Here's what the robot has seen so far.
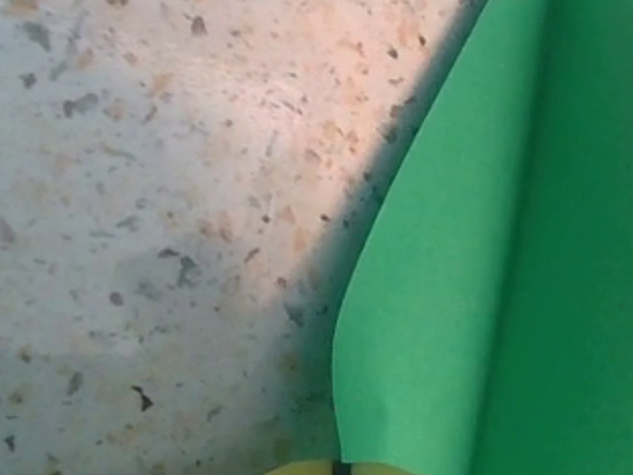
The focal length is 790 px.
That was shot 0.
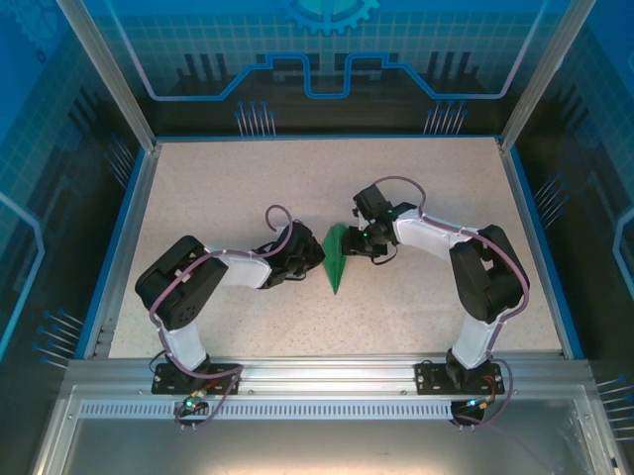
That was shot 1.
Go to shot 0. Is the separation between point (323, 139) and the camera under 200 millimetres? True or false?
true
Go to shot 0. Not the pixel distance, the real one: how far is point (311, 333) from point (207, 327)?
The real-world distance between point (311, 333) and point (207, 327) is approximately 16 millimetres.
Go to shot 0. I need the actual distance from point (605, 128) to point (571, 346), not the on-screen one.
Between point (605, 128) and point (571, 346), the distance is 32 millimetres.
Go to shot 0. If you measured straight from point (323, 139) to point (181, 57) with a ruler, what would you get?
From point (323, 139) to point (181, 57) it is 23 millimetres.
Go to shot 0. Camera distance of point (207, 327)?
In camera coordinates, point (207, 327) has a depth of 96 millimetres.
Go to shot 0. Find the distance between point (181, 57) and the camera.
Point (181, 57) appears at a camera distance of 92 millimetres.
